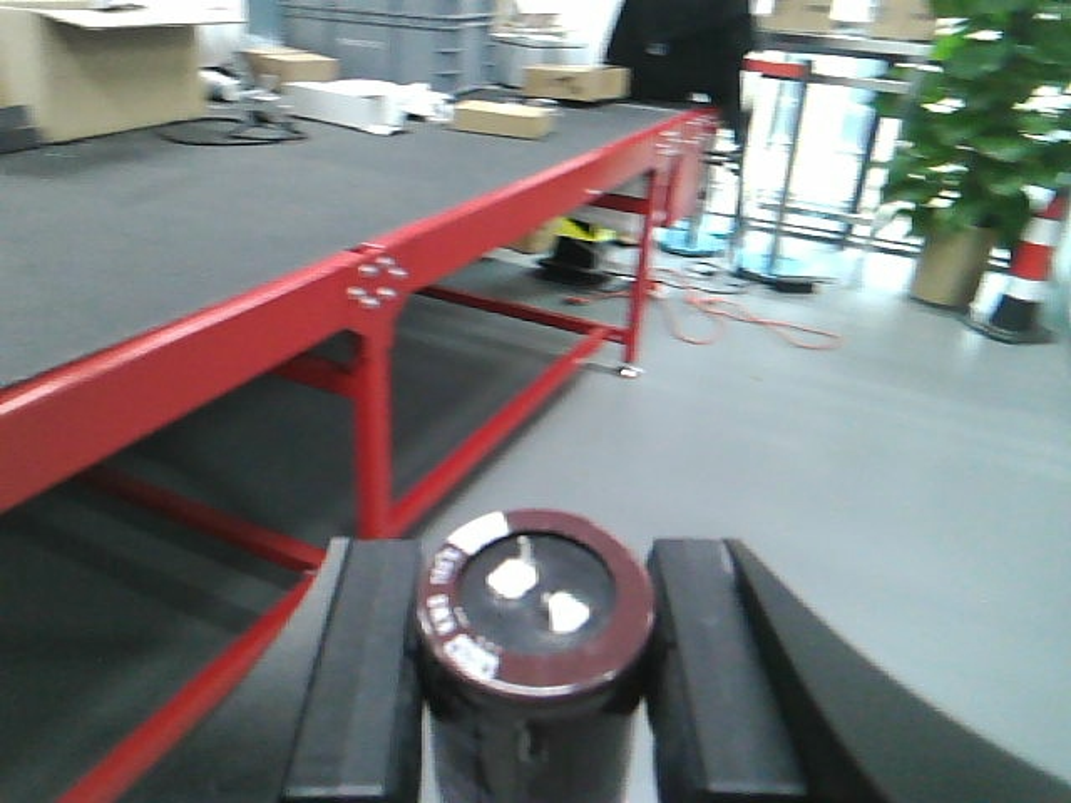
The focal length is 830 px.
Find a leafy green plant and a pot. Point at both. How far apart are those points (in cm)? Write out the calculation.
Leafy green plant: pixel (979, 117), depth ~ 275.2 cm
Pot: pixel (949, 266), depth ~ 296.7 cm
Difference across the image ~ 46.0 cm
Depth difference = 296.7 - 275.2 = 21.5 cm
Distance = sqrt(difference across the image**2 + depth difference**2) = sqrt(46.0**2 + 21.5**2) = 50.8 cm
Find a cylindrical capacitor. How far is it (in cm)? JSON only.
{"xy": [532, 611], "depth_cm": 10.2}
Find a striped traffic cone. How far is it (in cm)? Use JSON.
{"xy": [1024, 276], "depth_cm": 276.0}
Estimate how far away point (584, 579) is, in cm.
10.7
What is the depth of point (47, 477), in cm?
82.8
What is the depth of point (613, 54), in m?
2.567
